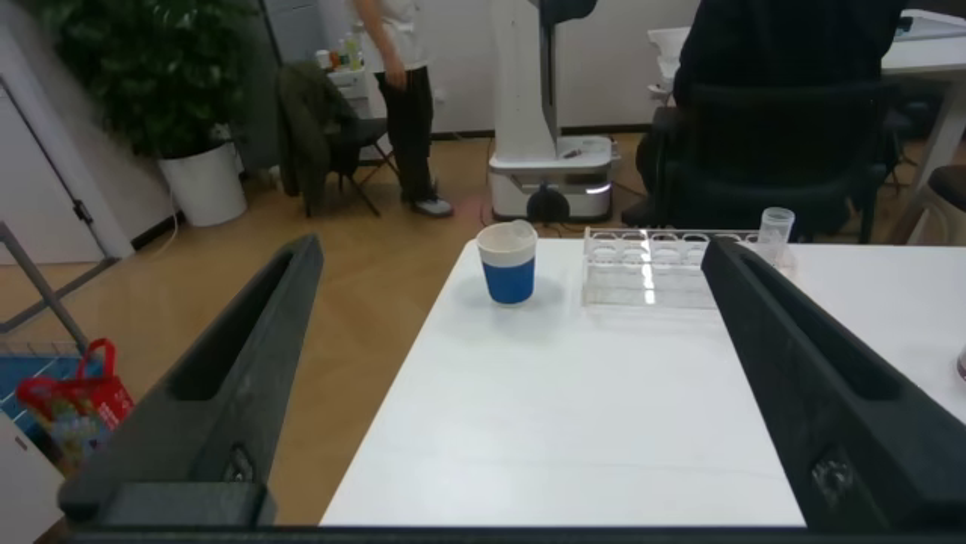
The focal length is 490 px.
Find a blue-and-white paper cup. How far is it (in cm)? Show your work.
Position in the image: (507, 239)
Endpoints: (504, 224), (517, 303)
Apparent size = √((517 - 504)² + (303 - 224)²) = 80 px
Physical size ≈ 10.5 cm
Distance from the camera = focal length · physical size / apparent size = 490 · 10.5 / 80 = 64.3 cm
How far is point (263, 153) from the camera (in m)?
3.219
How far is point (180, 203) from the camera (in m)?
2.691
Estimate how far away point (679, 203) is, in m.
1.330
